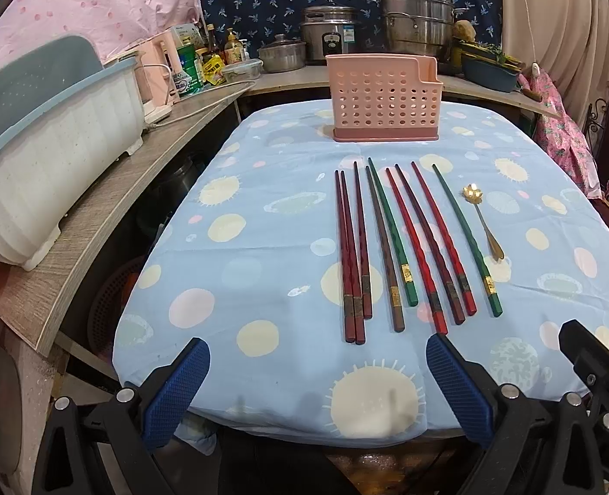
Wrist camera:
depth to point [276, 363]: 19.0cm.
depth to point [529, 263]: 20.7cm.
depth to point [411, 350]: 18.0cm.
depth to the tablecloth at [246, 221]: 31.3cm.
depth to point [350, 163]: 37.0cm.
